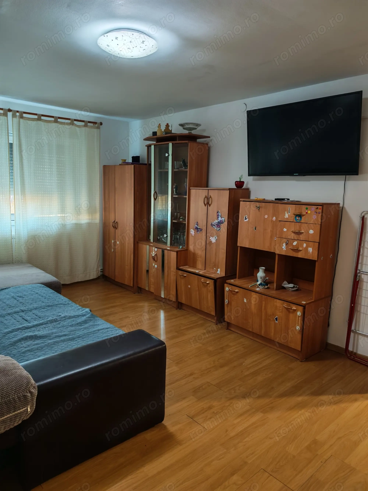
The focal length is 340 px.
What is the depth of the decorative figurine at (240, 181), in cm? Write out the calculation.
Endpoints: (240, 174), (240, 188)
True span ≈ 15.3 cm
Span in pixels = 188 - 174 = 14 px
Distance = focal length × true span / span in pixels = 340 × 15.3 / 14 = 371.6 cm
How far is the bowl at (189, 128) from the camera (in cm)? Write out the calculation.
Endpoints: (178, 125), (201, 125)
True span ≈ 27.3 cm
Span in pixels = 201 - 178 = 23 px
Distance = focal length × true span / span in pixels = 340 × 27.3 / 23 = 403.6 cm
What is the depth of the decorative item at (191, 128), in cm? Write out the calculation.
Endpoints: (178, 125), (201, 125)
True span ≈ 27.5 cm
Span in pixels = 201 - 178 = 23 px
Distance = focal length × true span / span in pixels = 340 × 27.5 / 23 = 406.5 cm
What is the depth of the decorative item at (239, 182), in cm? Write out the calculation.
Endpoints: (241, 174), (241, 188)
True span ≈ 15.3 cm
Span in pixels = 188 - 174 = 14 px
Distance = focal length × true span / span in pixels = 340 × 15.3 / 14 = 371.6 cm
